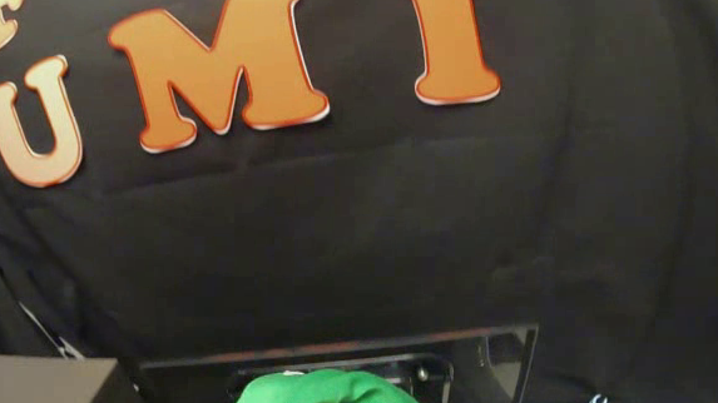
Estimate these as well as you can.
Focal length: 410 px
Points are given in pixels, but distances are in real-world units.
distance from the point at (488, 297) to the point at (163, 253)?
768 mm
Give me the depth of the point at (112, 210).
827 mm
What's the depth to the point at (36, 80)?
695 mm
Which is the more faraway one, the point at (395, 46) or the point at (488, 297)?
the point at (488, 297)
Given the point at (544, 9) and the point at (163, 253), return the one closer to the camera.
the point at (544, 9)
please estimate depth for the point at (481, 173)
799 mm
What is the direct line distance between the point at (481, 173) and the point at (544, 9)?
425 mm
